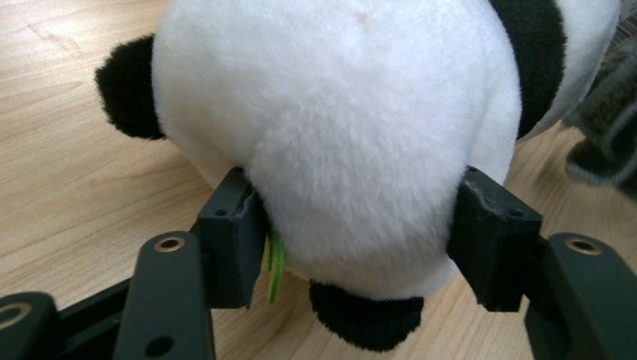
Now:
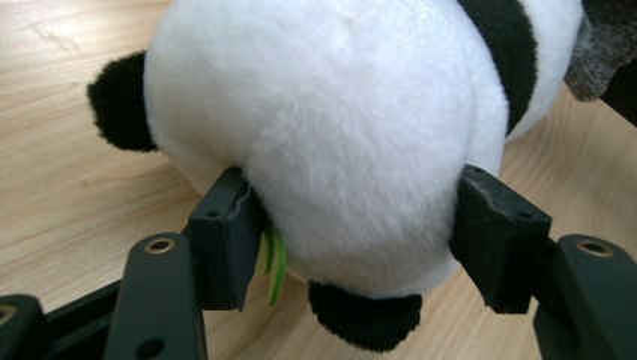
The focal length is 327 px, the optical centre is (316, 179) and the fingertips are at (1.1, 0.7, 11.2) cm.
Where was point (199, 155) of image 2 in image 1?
[206, 148]
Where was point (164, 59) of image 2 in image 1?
[171, 49]
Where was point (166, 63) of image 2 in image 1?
[173, 54]
